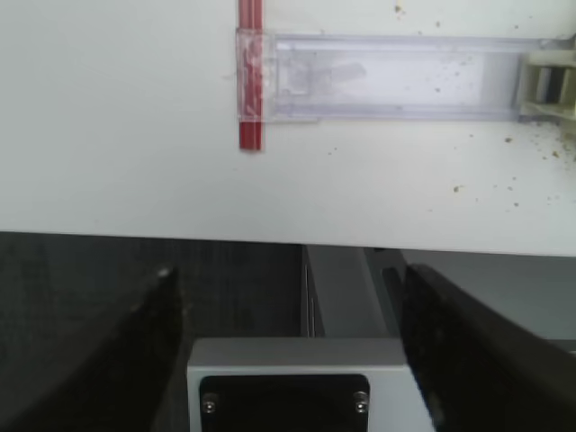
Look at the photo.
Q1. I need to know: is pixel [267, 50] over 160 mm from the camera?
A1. yes

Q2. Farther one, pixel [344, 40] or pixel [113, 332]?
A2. pixel [344, 40]

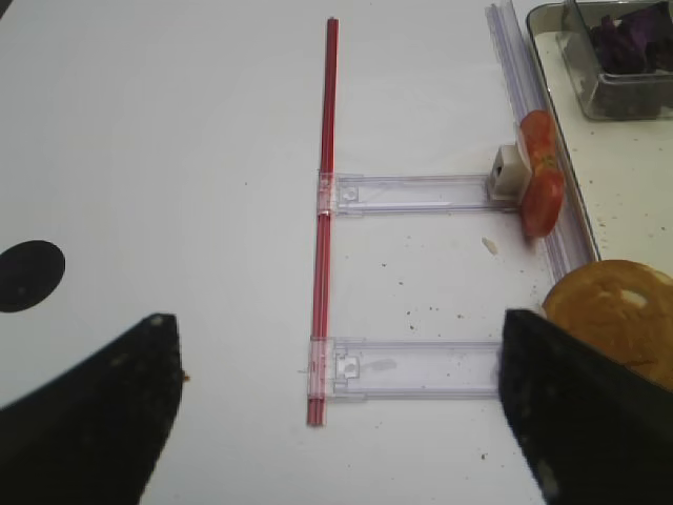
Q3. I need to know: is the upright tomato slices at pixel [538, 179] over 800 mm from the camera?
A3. no

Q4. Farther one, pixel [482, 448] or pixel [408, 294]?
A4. pixel [408, 294]

